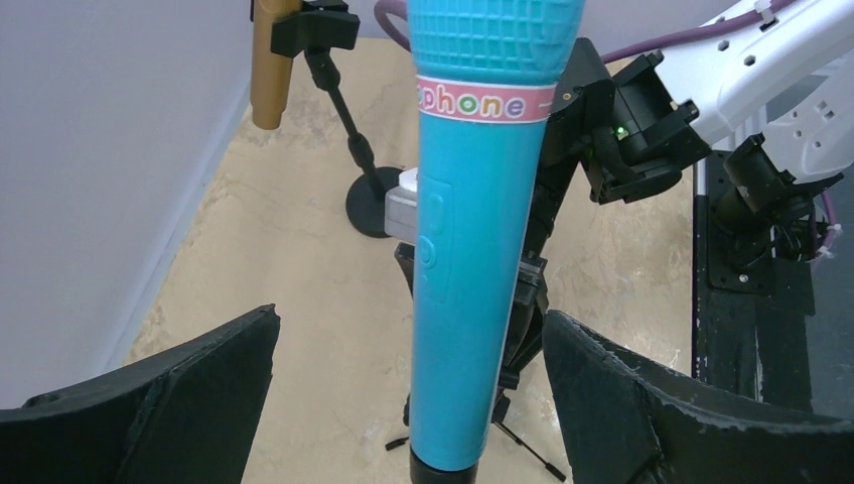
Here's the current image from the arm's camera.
Query: Trimming one side off the image so that the microphone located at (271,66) stays in, which side goes, the right or left?
A) right
B) left
Result: A) right
Query: Does the microphone come before or after the image centre in a right-to-left scan?
A) after
B) before
Result: A) after
